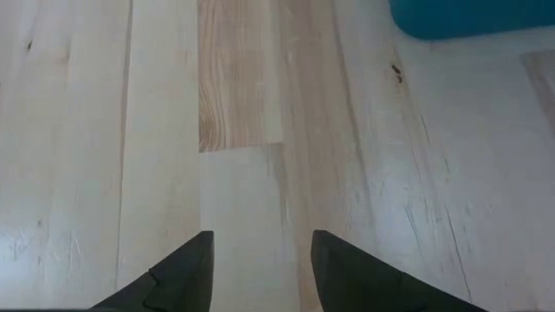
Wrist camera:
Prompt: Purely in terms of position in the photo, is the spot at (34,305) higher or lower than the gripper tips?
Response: Lower.

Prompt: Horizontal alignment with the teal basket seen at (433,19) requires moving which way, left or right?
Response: Right.

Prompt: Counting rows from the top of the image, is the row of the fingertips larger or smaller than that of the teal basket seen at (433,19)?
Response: Larger.

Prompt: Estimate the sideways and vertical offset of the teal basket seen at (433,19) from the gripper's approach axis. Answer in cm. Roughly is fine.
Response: Right by 8 centimeters, up by 7 centimeters.

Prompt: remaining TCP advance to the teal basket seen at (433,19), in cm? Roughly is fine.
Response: About 7 centimeters.

